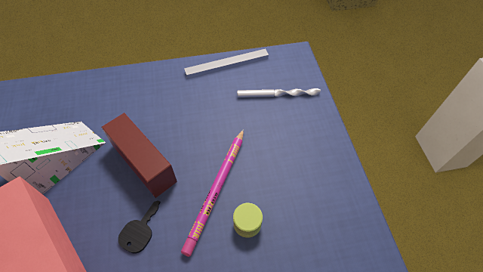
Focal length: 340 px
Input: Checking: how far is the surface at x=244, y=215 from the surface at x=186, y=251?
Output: 5.9 cm.
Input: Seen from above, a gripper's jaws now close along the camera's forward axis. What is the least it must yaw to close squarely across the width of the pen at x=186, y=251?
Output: 69 deg.
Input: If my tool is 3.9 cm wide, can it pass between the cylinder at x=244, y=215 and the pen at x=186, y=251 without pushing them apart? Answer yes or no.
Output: No.
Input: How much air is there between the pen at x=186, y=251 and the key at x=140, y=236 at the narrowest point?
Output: 3.2 cm.
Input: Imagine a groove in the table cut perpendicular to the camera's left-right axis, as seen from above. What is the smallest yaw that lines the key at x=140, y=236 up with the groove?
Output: 27 deg.
